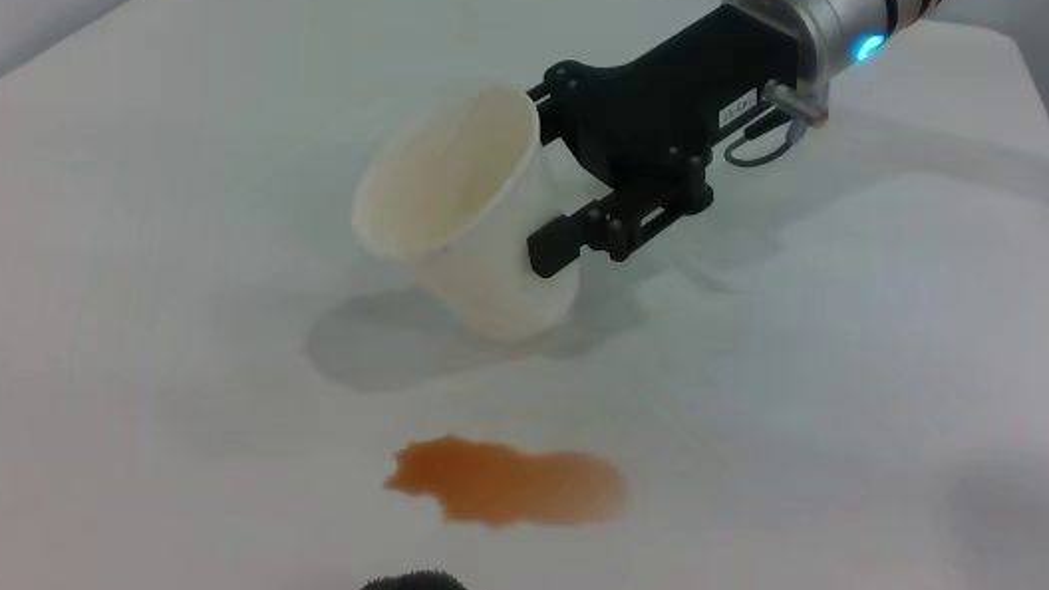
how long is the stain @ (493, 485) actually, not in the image Around 79 millimeters
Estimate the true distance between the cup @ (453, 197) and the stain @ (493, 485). Around 110 millimeters
